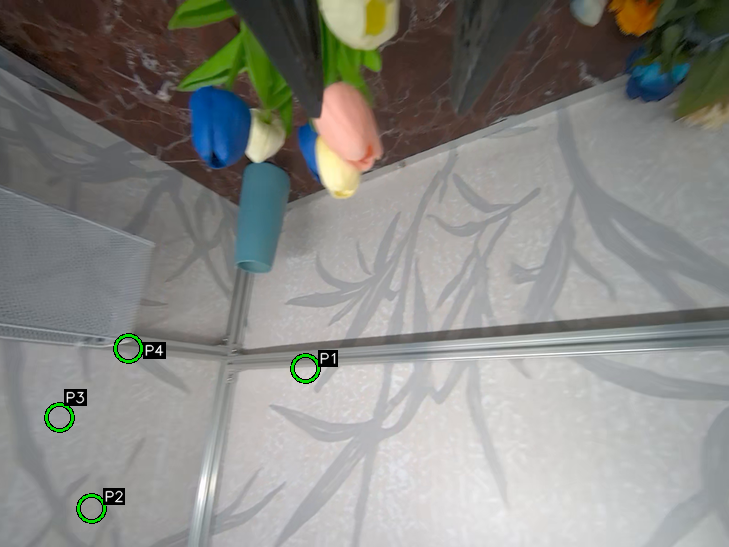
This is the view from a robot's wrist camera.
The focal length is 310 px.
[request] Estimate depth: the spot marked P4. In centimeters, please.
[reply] ~64.7 cm.
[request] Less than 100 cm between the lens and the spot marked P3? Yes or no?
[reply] Yes.
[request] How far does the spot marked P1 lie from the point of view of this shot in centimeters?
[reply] ~70.2 cm.
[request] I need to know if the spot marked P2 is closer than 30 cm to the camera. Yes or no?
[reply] No.
